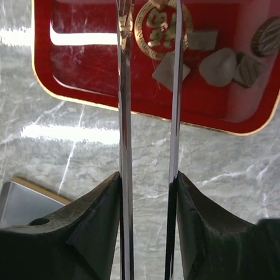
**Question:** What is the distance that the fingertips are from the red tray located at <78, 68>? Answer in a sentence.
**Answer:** The red tray located at <78, 68> sits 6.4in from the gripper's fingertips.

